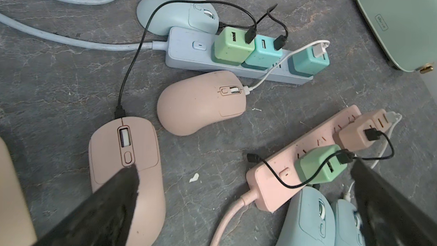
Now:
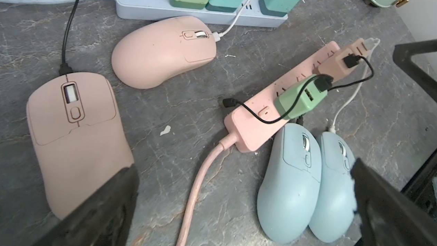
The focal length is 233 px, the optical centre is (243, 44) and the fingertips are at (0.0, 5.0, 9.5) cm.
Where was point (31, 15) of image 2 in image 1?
[98, 58]
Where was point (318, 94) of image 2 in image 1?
[339, 166]
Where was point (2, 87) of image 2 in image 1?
[70, 122]
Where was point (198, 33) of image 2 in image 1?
[233, 89]
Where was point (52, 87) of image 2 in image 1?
[110, 129]
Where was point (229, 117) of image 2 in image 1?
[252, 172]
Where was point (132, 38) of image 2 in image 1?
[176, 89]
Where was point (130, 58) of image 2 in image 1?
[173, 107]
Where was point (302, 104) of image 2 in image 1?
[323, 175]
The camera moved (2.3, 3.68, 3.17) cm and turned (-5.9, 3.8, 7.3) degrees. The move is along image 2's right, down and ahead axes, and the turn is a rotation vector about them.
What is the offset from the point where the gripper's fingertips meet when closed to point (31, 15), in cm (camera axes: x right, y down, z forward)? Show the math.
Same point in image 1: (98, 58)
Lens distortion: small
Corrected for the turn = (98, 58) rotated by (5.9, -3.8, -7.3) degrees = (78, 54)
Disparity in x = 78 − 31 = 47 px
Pixels from centre = 78 − 243 = -165 px
Depth = (focal length × move right − pixels from centre × move ahead) ÷ disparity = (233 × 2.3 − (-165) × 3.17) ÷ 47 = (535.9 − (-523.05)) ÷ 47 = 1058.95 ÷ 47 = 22.5 cm
Right of the camera ≈ -20.6 cm
Down from the camera ≈ -2.7 cm
Offset = (right, down, depth) − fingertips = (-20.6, -2.7, 22.5) − (0.0, 5.0, 9.5) = (-20.6, -7.7, 13.0) cm
Is that point where the fingertips would close? no
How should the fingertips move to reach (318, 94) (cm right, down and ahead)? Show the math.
Same point in image 1: (339, 166)
Lens distortion: small, but non-square pixels can throw off triangulation
Depth ≈ 24.8 cm
Right of the camera ≈ 8.0 cm
Down from the camera ≈ 5.0 cm
Offset = (right, down, depth) − fingertips = (8.0, 5.0, 24.8) − (0.0, 5.0, 9.5) = (8.0, 0.0, 15.3) cm
Is that point where the fingertips would close? no
